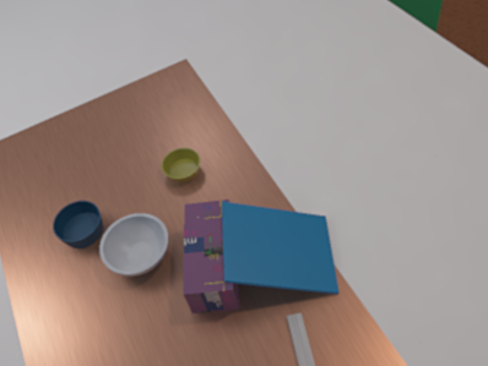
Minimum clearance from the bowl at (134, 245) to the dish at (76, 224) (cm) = 1.9
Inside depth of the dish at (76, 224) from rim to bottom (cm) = 2.3
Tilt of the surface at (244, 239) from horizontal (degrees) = 25
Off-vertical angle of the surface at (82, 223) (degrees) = 90
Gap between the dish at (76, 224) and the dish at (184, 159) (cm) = 10.3
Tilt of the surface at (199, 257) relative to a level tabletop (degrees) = 0
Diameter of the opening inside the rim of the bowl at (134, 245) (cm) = 8.1
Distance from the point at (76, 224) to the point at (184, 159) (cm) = 18.0
